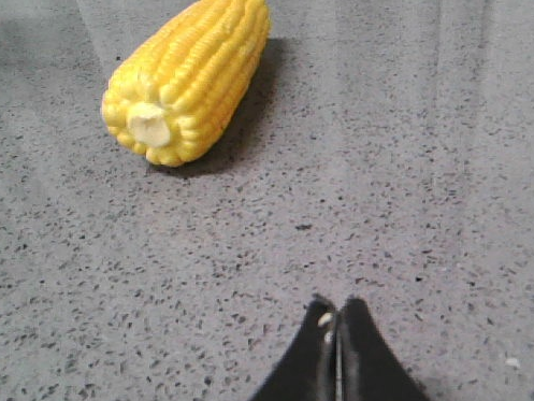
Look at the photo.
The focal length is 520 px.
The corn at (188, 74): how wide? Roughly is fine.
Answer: About 5 cm across.
